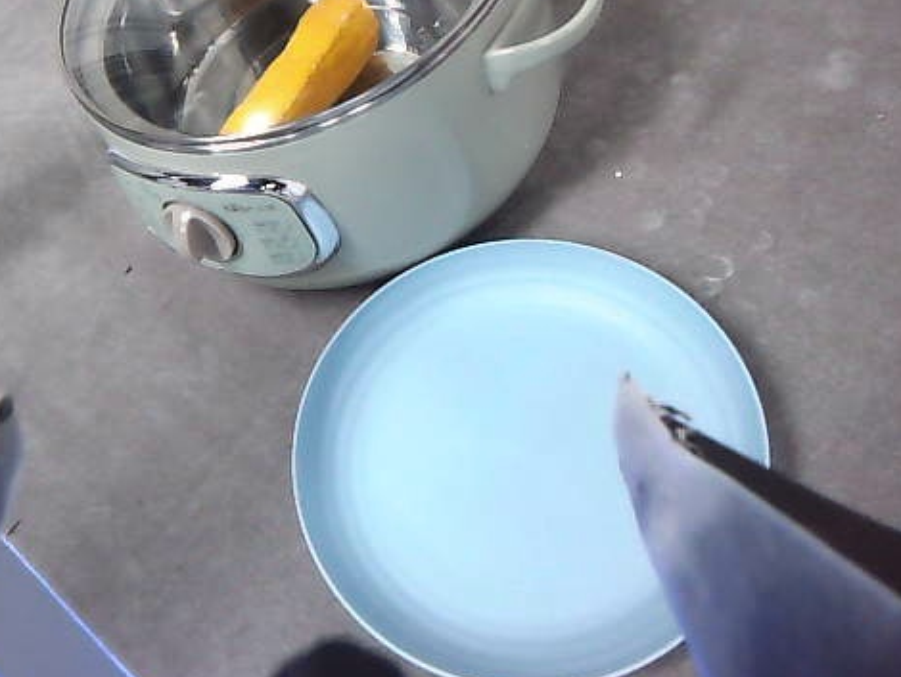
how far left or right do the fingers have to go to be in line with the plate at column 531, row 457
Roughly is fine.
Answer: 92 mm to the right
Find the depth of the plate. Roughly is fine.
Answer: 383 mm
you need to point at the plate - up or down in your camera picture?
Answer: down
